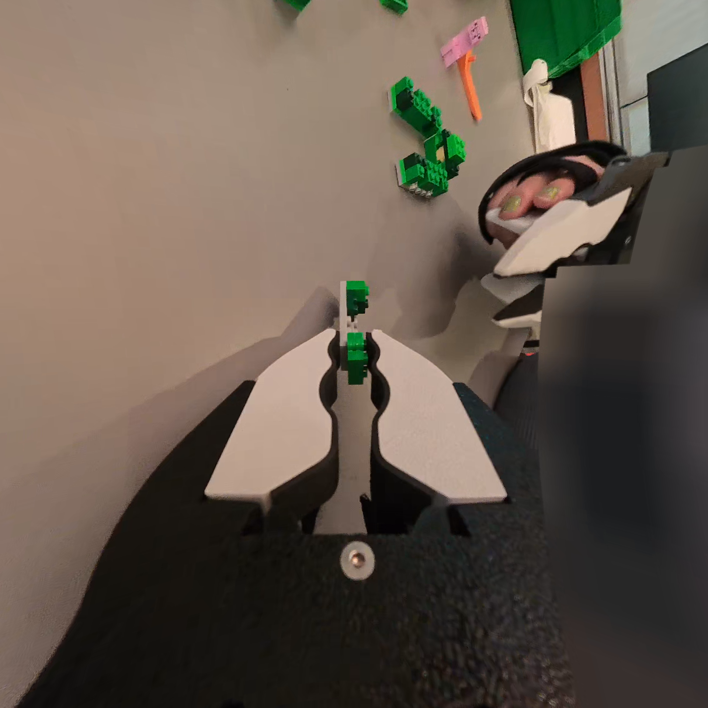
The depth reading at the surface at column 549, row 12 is 18 inches.
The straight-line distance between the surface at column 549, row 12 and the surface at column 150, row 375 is 30 inches.
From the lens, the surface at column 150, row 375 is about 4 inches away.
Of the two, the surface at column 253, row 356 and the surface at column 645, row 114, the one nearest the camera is the surface at column 253, row 356.
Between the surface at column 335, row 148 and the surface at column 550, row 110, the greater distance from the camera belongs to the surface at column 550, row 110.
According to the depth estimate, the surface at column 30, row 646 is 3 inches from the camera.
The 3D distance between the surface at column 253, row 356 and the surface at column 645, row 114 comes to 178 inches.
